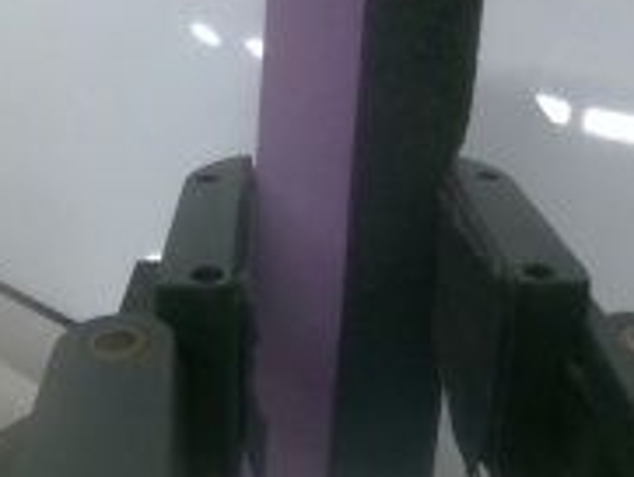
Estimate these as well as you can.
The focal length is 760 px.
**Question:** Which is closest to the camera between point (169, 303) and point (274, 226)? Reply in plain English.
**Answer:** From the camera's viewpoint, the closer of point (169, 303) and point (274, 226) is point (169, 303).

**Question:** please estimate depth for point (141, 135)
Reply in plain English.
**Answer:** Point (141, 135) lies at roughly 216 mm from the camera.

**Question:** Does point (26, 50) appear closer to the camera than point (359, 229) in this picture?
**Answer:** no

**Question:** Give me the depth of point (628, 243). Reply in plain English.
**Answer:** Point (628, 243) lies at roughly 173 mm from the camera.

**Question:** Say the depth of point (194, 363). Reply in plain English.
**Answer:** The z-distance from the camera to point (194, 363) is 70 mm.

**Question:** Work out how far point (359, 229) is from point (169, 303). Reply in plain English.
**Answer:** The distance of point (359, 229) from point (169, 303) is about 27 mm.

